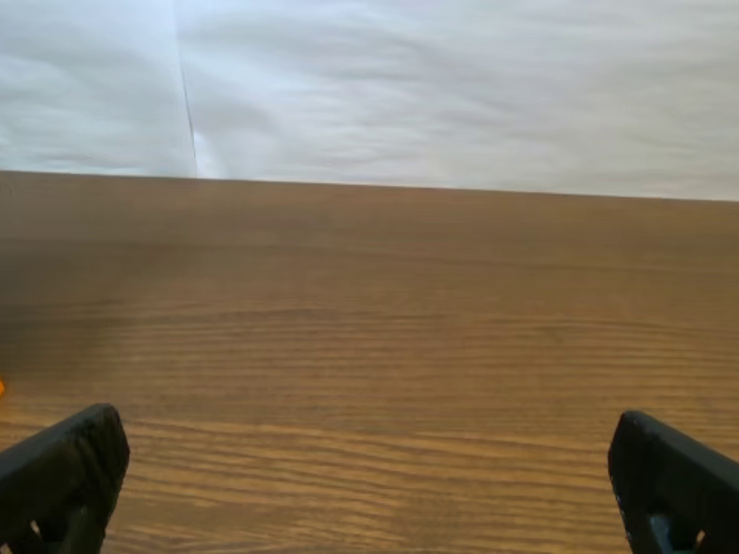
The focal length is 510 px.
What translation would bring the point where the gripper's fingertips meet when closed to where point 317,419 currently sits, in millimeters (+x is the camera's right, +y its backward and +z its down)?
(-32, -218, 58)

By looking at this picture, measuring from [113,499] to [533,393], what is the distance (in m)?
0.298

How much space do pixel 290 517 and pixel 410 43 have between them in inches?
18.68

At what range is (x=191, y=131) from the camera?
60.3cm

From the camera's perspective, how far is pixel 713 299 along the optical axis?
0.444 m

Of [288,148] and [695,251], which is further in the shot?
[288,148]

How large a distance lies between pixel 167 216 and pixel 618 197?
533 millimetres

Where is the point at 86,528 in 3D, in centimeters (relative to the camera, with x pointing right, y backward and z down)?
(-4.9, -8.6, 4.4)

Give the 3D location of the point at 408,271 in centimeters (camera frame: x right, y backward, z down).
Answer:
(3.6, -46.7, -0.5)

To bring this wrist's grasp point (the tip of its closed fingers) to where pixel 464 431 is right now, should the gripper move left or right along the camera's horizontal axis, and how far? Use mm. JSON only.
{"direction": "right", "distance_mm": 60}

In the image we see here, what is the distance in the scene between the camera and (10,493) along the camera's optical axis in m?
0.068

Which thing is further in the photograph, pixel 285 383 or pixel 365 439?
pixel 285 383

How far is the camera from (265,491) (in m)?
0.272

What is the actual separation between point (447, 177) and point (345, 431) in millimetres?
395

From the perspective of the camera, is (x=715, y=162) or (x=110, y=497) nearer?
(x=110, y=497)

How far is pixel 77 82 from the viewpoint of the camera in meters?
0.577

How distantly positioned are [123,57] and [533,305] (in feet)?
1.675

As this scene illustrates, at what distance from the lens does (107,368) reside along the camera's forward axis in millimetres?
349

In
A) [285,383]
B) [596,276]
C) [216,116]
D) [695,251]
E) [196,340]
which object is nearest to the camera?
[285,383]

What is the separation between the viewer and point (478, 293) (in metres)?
0.442

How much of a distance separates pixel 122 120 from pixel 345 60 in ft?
0.913

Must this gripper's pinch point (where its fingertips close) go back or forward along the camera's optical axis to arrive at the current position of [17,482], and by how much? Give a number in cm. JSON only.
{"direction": "back", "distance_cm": 2.9}

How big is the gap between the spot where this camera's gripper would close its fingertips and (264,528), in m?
0.190

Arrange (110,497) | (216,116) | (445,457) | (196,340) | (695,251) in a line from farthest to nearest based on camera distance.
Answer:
1. (216,116)
2. (695,251)
3. (196,340)
4. (445,457)
5. (110,497)

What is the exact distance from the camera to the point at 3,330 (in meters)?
0.379

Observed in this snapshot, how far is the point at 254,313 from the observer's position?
406mm

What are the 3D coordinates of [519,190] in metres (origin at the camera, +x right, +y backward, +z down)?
(0.186, -0.627, -0.108)
